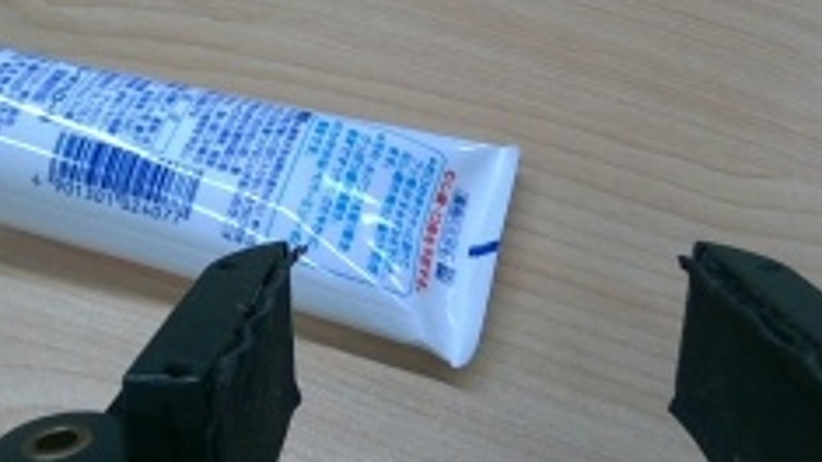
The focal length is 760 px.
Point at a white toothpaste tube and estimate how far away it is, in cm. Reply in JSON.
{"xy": [141, 169], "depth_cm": 15.8}
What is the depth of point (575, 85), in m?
0.214
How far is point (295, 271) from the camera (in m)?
0.157
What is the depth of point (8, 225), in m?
0.170
